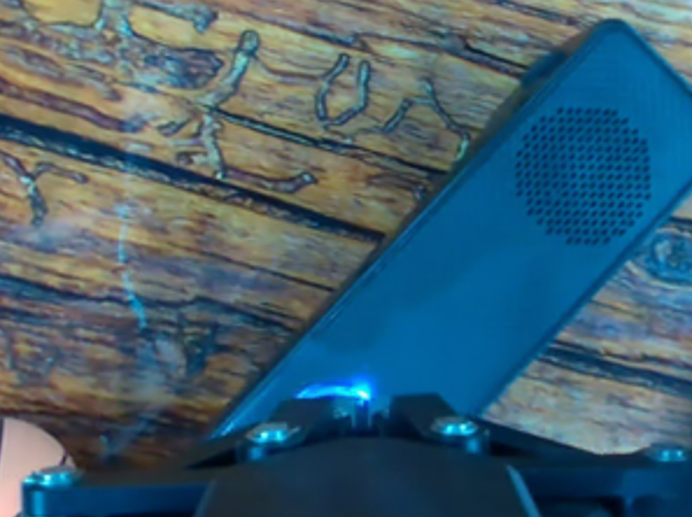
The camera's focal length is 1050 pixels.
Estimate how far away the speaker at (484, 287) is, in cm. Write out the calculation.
True size ~ 5.9 cm
Edge pixels: (410, 217), (544, 344)
Size in pixels = sqrt((544 - 410)**2 + (344 - 217)**2) = 185 px
Distance from the camera = focal length * true size / size in pixels = 1050 * 5.9 / 185 = 33.5 cm
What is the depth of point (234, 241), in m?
0.371
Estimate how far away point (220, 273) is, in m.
0.371
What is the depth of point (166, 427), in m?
0.373
